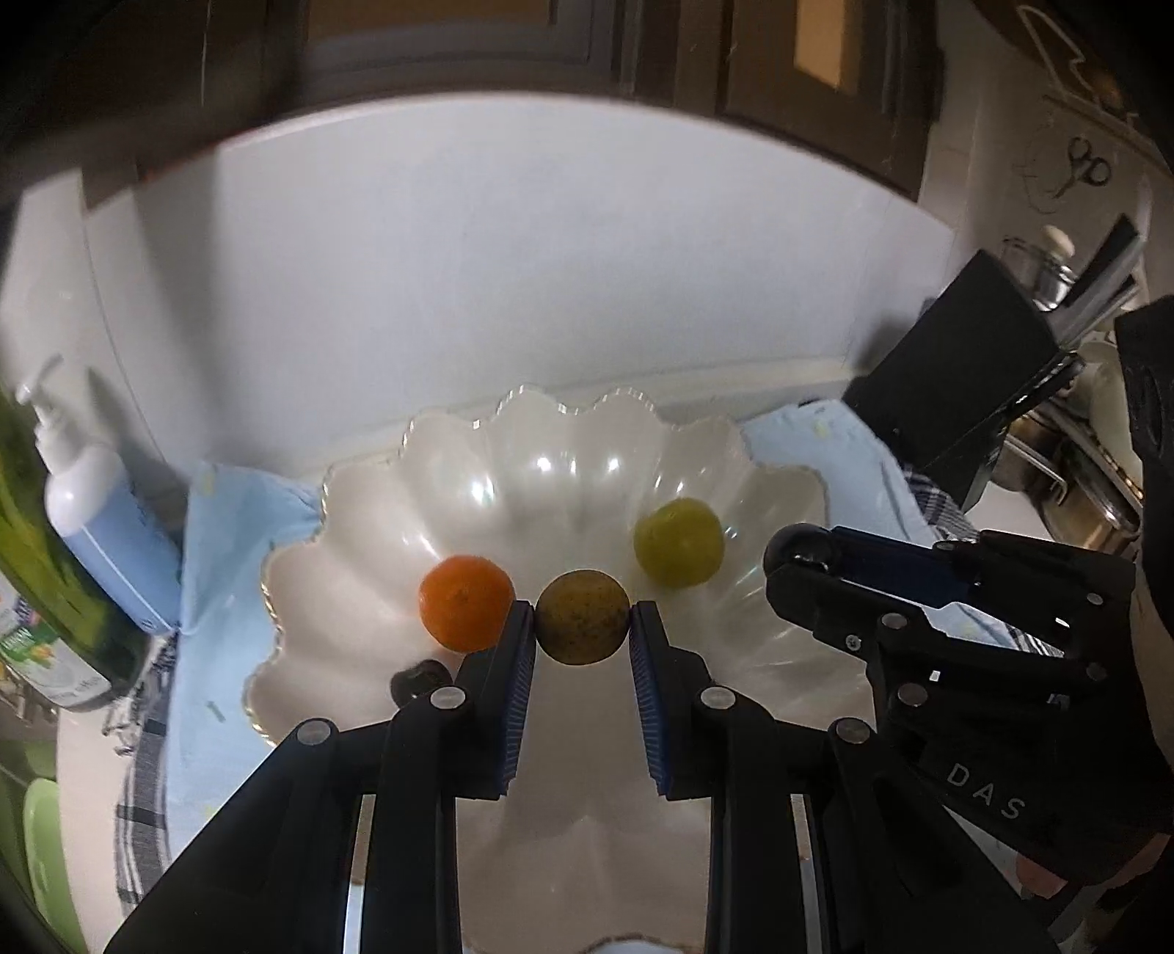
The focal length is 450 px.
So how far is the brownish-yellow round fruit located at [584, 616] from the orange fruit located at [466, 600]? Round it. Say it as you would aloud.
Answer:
ten centimetres
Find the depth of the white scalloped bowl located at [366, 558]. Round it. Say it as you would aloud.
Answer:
twenty-one centimetres
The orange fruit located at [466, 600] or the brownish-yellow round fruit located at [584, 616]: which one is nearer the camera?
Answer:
the brownish-yellow round fruit
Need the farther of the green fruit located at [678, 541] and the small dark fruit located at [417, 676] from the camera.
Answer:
the green fruit
